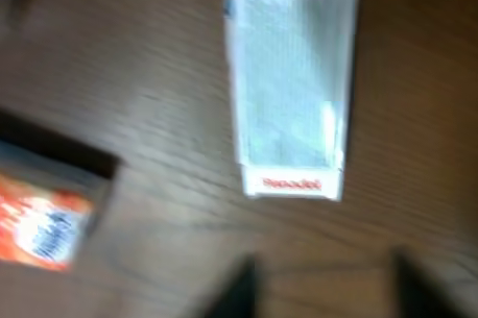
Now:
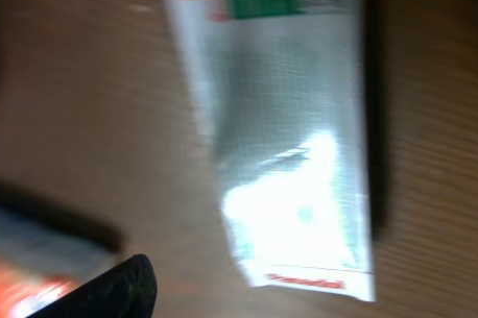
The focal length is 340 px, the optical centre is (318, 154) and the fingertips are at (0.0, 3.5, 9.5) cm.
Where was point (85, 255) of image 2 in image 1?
[82, 177]
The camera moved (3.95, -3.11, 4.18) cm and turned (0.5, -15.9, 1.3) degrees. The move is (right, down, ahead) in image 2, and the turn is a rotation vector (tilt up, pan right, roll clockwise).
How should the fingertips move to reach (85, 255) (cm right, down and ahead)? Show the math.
Match in image 1: (82, 177)
Lens distortion: small
Without the rotation = (82, 177) rotated by (-0.5, 15.9, -1.3) degrees = (202, 180)
Shift in x = 202 - 85 = 117 px
Pixels from centre = 202 - 318 = -116 px
Depth = (focal length × move right - pixels from centre × move ahead) / shift = (340 × 3.95 - (-116) × 4.18) / 117 = (1343 - (-484.88)) / 117 = 1827.88 / 117 = 15.6 cm
Right of the camera ≈ -10.9 cm
Down from the camera ≈ 4.7 cm
Offset = (right, down, depth) - fingertips = (-10.9, 4.7, 15.6) - (0.0, 3.5, 9.5) = (-10.9, 1.2, 6.1) cm
Would the fingertips close on that exact spot? no
